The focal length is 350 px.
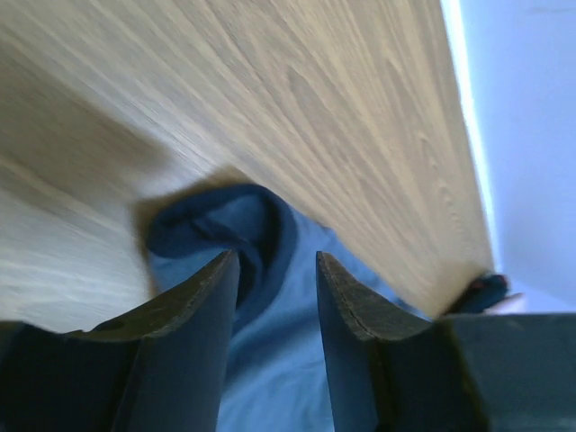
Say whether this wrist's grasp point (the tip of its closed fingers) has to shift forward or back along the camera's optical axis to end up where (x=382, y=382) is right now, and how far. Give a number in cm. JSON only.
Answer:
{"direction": "back", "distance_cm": 9.5}

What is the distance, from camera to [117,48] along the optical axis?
0.138 meters

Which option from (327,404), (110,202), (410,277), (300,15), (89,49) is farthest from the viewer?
(410,277)

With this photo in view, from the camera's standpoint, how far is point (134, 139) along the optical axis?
0.156 metres

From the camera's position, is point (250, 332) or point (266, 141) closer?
point (266, 141)

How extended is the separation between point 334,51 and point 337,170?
3.15 inches

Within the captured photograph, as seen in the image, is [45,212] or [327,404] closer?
[45,212]

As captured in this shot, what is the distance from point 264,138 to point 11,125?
0.380ft

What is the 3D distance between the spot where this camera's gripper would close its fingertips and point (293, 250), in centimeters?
8.1

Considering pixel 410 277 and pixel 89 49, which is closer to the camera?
pixel 89 49

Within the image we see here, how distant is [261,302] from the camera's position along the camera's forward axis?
22.6 centimetres

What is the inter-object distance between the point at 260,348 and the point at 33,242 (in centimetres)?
16.2

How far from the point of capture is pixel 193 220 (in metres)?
0.187

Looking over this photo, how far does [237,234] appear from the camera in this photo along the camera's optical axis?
8.12 inches

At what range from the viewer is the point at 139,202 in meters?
0.168

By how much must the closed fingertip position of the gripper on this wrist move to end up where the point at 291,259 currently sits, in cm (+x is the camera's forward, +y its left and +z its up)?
(8.0, -0.6, -0.9)

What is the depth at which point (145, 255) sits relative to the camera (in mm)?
181

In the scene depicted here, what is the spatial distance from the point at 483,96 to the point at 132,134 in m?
0.341

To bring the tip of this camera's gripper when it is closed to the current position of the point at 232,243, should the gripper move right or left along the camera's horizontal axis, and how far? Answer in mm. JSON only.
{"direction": "left", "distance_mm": 27}

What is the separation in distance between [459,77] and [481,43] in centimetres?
3.2

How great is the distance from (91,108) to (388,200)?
0.824 ft

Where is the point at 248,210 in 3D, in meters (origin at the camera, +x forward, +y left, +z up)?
(0.208, 0.025, 0.006)

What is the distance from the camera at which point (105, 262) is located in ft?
0.553

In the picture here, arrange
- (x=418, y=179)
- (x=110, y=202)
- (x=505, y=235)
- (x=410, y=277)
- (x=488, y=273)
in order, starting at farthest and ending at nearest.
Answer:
1. (x=488, y=273)
2. (x=505, y=235)
3. (x=410, y=277)
4. (x=418, y=179)
5. (x=110, y=202)

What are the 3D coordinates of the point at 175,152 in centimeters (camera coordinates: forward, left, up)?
(17.1, 5.6, 3.3)

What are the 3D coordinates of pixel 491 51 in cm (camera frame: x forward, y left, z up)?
(30.1, -17.4, 14.6)

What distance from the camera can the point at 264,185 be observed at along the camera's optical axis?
21.6cm
